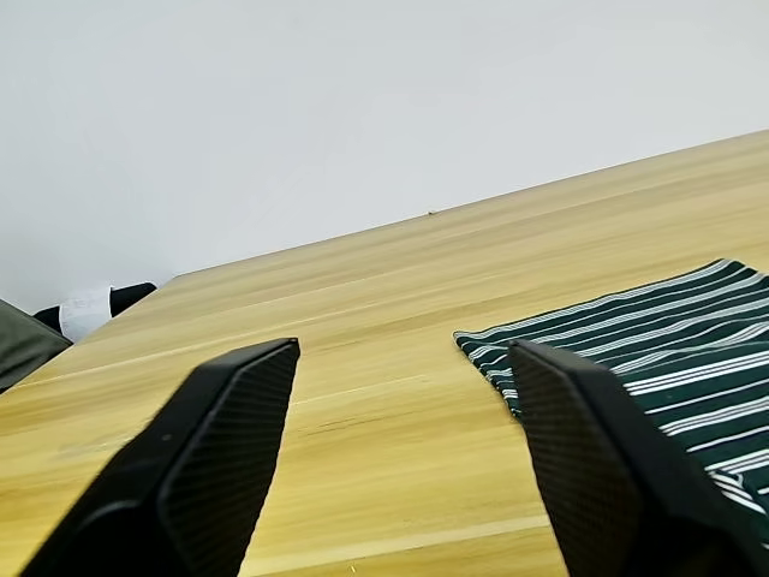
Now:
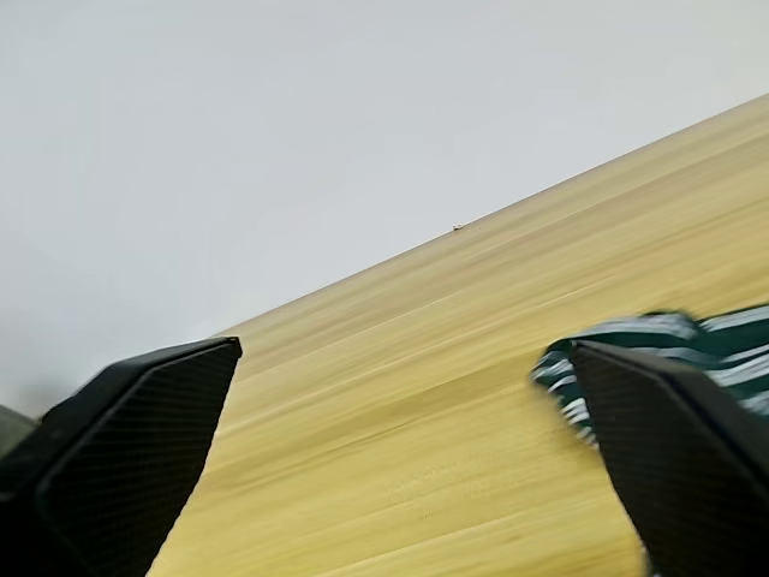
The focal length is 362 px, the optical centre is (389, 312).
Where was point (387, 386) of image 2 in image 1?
[364, 315]
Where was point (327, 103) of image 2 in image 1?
[342, 89]
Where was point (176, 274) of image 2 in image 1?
[184, 209]
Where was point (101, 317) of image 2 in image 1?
[108, 235]
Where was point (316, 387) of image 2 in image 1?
[311, 312]
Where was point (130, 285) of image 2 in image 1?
[140, 211]
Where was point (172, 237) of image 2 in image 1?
[187, 175]
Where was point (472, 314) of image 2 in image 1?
[429, 278]
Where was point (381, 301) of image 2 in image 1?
[363, 260]
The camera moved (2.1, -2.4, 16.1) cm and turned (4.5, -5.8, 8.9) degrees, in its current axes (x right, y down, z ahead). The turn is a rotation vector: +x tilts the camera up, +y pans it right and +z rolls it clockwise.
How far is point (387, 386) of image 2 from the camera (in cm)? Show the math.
In image 1: (364, 315)
Lens distortion: small
With the camera's turn undone = (364, 315) rotated by (-4.5, 5.8, -8.9) degrees = (404, 344)
Parallax in y = 344 - 386 = -42 px
Pixels from centre = 344 - 312 = 32 px
Depth = (focal length * move down - pixels from centre * move ahead) / parallax = (362 * (-2.4) - 32 * 16.1) / (-42) = (-868.8 - 515.2) / (-42) = -1384 / (-42) = 33.0 cm
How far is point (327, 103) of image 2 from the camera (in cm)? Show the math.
In image 1: (342, 89)
Lens distortion: small
With the camera's turn undone = (342, 89) rotated by (-4.5, 5.8, -8.9) degrees = (350, 135)
Parallax in y = 135 - 103 = 32 px
Pixels from centre = 135 - 312 = -177 px
Depth = (focal length * move down - pixels from centre * move ahead) / parallax = (362 * (-2.4) - (-177) * 16.1) / 32 = (-868.8 - (-2849.7)) / 32 = 1980.9 / 32 = 61.9 cm
